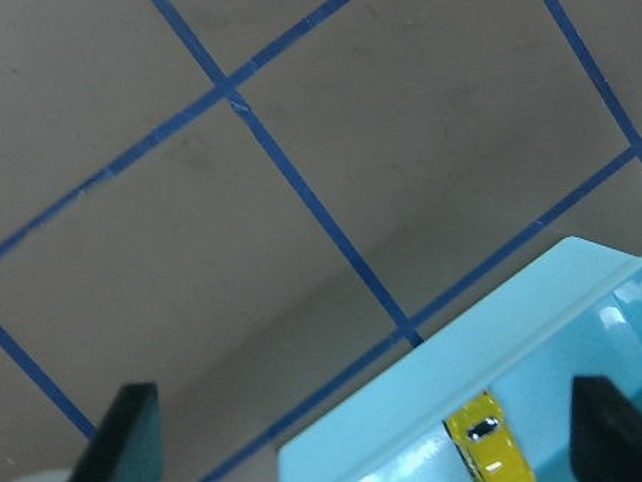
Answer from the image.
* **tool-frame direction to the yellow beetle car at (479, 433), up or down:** Down.
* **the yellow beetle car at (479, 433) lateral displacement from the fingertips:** Right 11.9 cm.
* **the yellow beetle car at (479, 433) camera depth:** 52.7 cm.
